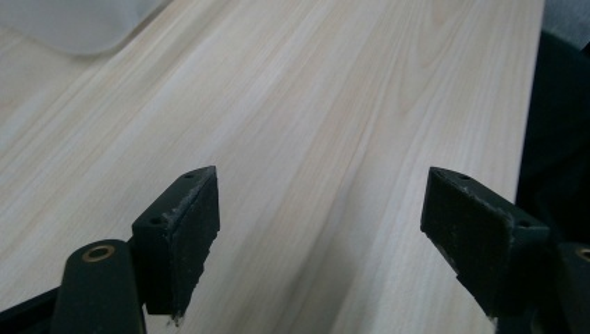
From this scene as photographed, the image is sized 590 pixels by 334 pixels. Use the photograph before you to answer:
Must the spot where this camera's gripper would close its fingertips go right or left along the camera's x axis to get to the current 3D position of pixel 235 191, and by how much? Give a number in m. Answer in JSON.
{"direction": "left", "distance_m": 0.037}

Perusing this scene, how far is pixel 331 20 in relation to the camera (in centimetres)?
19.2

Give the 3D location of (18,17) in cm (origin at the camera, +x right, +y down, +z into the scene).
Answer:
(-14.7, -8.0, 16.0)

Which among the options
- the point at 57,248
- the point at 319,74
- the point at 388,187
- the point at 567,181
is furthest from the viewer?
the point at 567,181

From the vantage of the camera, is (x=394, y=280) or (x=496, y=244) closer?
(x=496, y=244)

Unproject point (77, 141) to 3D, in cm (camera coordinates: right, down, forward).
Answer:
(-10.1, -1.2, 13.9)

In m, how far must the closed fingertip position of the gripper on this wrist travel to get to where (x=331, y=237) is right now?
0.034

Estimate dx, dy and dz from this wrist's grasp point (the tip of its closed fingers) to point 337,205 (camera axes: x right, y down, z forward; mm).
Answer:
(10, 10, 29)

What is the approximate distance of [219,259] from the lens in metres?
0.126

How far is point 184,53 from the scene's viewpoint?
6.56 inches

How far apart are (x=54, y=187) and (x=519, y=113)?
9.74 inches

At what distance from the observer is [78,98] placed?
14.8 centimetres

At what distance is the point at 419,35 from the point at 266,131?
0.411ft

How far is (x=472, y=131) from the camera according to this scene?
0.170 meters

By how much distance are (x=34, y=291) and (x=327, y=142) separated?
5.35 inches

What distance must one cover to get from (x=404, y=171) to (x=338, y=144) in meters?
0.036

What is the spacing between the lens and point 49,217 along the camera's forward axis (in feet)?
0.407

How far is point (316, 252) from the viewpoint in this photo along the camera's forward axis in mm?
133

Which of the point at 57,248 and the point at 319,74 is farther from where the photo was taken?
the point at 319,74

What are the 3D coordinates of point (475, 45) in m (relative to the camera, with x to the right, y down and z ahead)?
(0.120, -0.081, 0.200)

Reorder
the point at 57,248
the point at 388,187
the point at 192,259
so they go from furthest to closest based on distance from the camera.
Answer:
the point at 388,187 → the point at 57,248 → the point at 192,259

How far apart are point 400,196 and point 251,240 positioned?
75 mm

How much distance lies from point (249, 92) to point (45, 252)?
0.114 meters

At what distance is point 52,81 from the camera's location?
149mm

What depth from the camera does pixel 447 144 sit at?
16.5cm

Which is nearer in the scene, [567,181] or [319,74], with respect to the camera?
[319,74]

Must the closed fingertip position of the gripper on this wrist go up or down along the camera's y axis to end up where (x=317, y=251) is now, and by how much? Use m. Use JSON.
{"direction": "down", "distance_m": 0.029}
